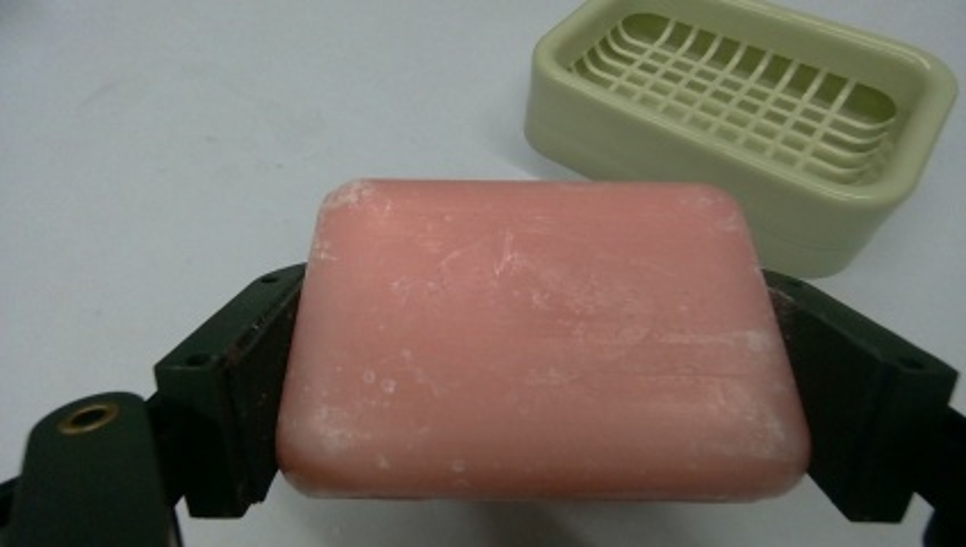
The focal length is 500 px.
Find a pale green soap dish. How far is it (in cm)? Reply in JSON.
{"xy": [752, 108], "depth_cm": 17.8}
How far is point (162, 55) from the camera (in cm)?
23.8
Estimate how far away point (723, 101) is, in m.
0.184
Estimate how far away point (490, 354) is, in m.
0.070
